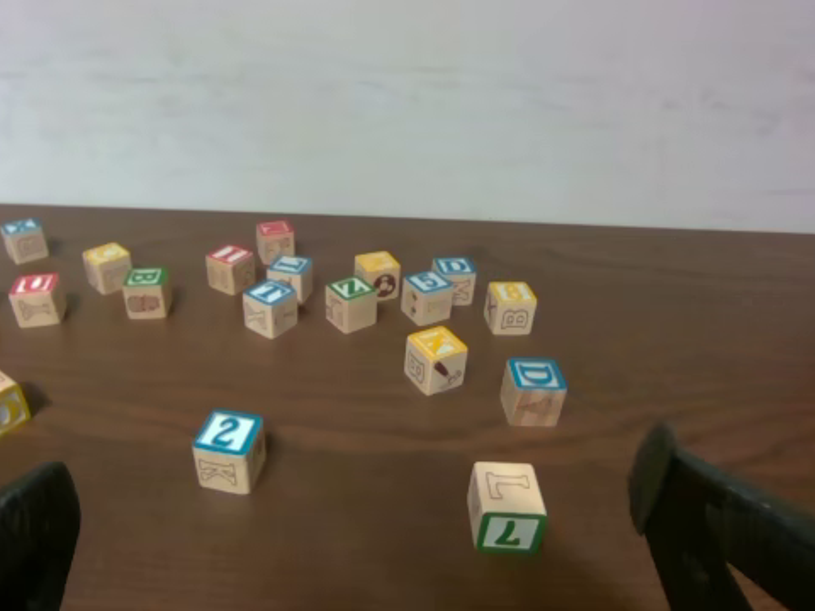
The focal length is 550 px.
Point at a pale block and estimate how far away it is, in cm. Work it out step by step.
Location: (508, 515)
Opposite edges: (505, 553), (508, 465)
Size in pixels = sqrt((508 - 505)**2 + (553 - 465)**2) = 88 px
Physical size ~ 4.2 cm
Depth = focal length * physical size / size in pixels = 550 * 4.2 / 88 = 26.2 cm
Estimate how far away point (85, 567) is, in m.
0.258
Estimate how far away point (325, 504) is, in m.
0.291
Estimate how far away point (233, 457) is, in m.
0.280
